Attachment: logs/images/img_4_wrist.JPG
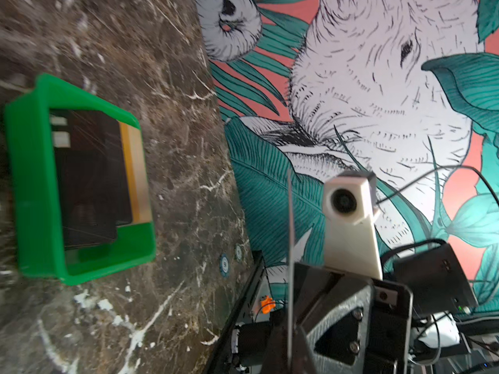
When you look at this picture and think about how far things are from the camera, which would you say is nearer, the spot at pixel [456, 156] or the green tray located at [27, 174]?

the green tray located at [27, 174]

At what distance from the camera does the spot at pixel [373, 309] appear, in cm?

about 19.2cm

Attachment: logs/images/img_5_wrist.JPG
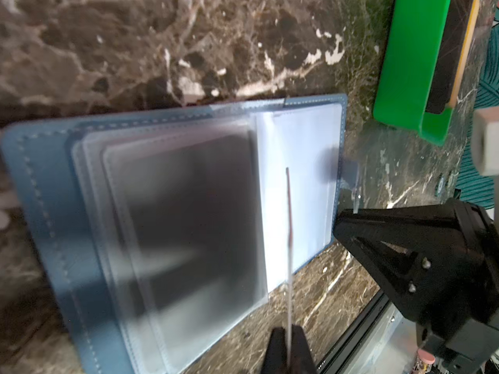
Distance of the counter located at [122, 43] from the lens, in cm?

about 8.7cm

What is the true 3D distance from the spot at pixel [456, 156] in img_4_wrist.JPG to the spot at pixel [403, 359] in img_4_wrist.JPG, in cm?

about 63.3cm

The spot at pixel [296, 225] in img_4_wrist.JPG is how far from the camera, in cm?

about 73.5cm

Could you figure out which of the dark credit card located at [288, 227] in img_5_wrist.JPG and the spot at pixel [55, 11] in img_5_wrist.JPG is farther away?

the dark credit card located at [288, 227] in img_5_wrist.JPG

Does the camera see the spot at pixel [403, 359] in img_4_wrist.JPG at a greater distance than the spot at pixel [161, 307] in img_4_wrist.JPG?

nope

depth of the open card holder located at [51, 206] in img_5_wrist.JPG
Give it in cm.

about 8.1cm

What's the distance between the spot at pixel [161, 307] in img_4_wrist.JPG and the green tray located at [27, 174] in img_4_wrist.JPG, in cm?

about 19.4cm

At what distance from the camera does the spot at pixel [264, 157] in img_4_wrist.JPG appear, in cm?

about 73.1cm

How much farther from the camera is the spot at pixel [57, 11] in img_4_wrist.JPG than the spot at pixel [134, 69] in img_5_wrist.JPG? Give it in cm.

17.8cm

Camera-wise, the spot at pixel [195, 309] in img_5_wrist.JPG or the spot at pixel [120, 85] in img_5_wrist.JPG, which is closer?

the spot at pixel [120, 85] in img_5_wrist.JPG

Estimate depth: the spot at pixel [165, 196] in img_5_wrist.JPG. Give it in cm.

about 9.9cm

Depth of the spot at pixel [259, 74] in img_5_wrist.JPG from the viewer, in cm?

about 12.3cm

